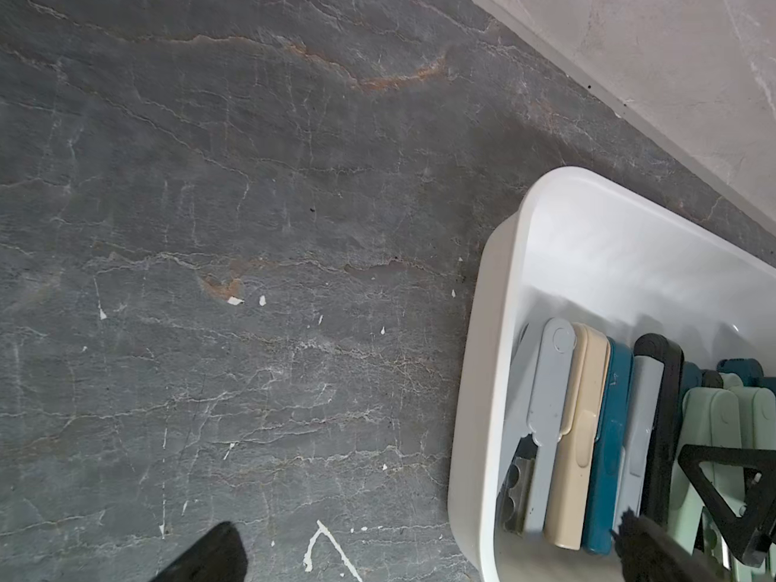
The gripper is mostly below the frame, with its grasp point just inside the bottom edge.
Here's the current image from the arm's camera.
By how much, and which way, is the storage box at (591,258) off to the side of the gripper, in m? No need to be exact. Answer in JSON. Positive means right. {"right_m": 0.13}
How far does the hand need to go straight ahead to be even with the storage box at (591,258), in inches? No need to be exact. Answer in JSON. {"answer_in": 10}
